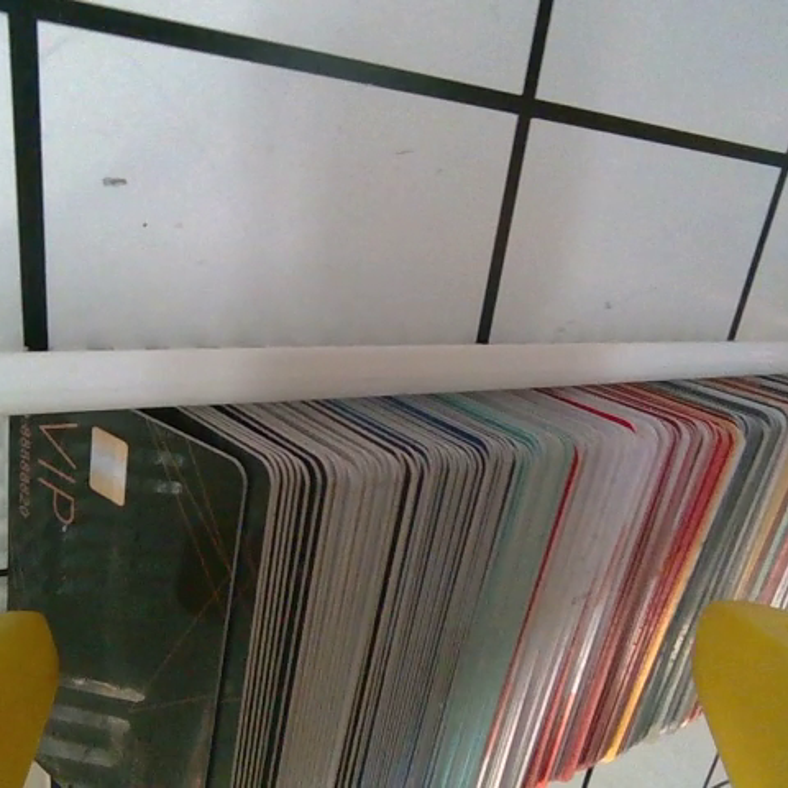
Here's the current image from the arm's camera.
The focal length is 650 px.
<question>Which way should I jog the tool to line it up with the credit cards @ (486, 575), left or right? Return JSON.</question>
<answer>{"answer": "right"}</answer>
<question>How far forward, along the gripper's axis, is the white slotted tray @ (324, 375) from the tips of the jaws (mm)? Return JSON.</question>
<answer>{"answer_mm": 20}</answer>
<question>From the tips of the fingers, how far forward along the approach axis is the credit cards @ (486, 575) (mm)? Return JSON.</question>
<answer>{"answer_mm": 13}</answer>
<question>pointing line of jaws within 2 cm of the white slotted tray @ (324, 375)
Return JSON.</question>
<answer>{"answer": false}</answer>
